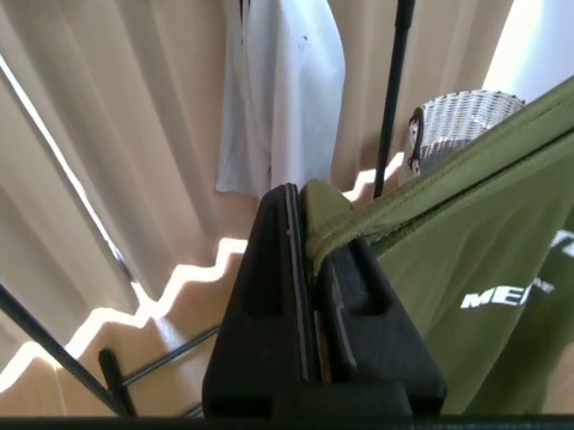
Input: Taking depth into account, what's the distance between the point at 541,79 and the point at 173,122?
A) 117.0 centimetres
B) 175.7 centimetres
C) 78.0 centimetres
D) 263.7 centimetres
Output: A
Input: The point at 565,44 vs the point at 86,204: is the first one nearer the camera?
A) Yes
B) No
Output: B
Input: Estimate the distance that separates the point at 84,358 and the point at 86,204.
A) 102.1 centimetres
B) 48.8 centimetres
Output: B
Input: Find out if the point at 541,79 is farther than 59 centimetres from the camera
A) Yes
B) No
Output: A
